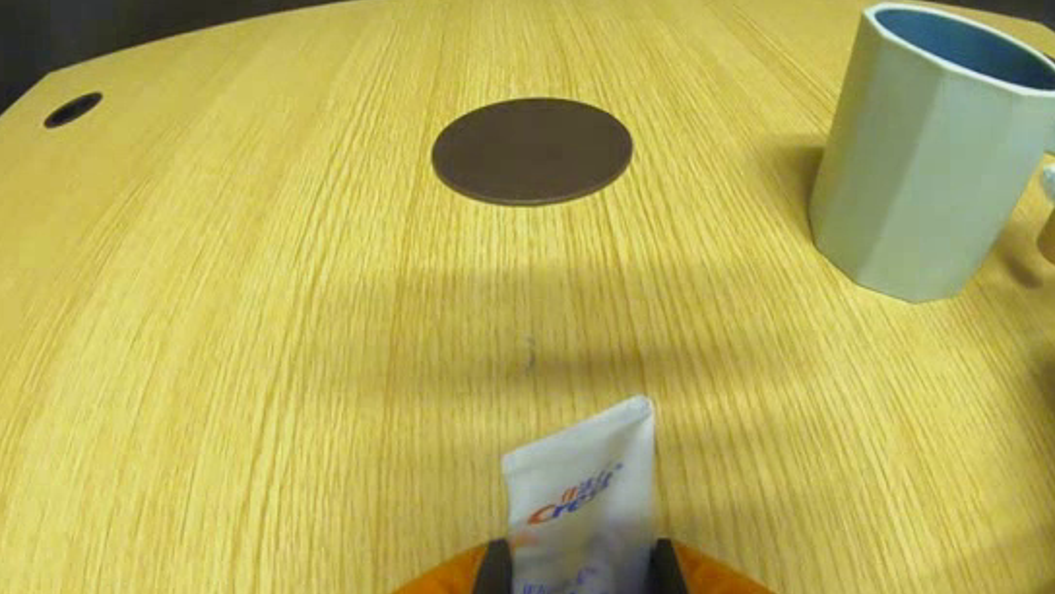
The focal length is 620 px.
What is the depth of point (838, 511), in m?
0.162
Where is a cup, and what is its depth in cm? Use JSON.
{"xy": [953, 96], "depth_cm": 14.7}
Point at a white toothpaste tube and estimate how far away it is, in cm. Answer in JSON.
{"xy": [573, 552], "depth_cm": 12.9}
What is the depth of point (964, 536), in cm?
15.2
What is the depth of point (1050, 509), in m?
0.153
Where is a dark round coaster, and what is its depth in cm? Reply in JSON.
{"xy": [530, 150], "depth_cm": 27.2}
